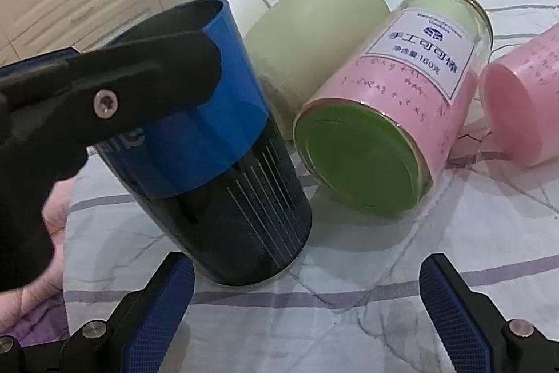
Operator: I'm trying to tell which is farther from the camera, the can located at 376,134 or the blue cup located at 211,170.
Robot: The can
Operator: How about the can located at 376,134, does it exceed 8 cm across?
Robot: Nope
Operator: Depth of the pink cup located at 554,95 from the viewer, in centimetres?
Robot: Approx. 12.6 cm
